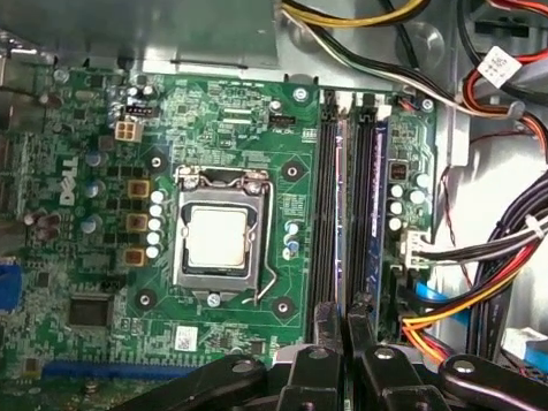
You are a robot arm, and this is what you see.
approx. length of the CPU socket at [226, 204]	7cm.
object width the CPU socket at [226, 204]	5cm.
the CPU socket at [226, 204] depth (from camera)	25cm.
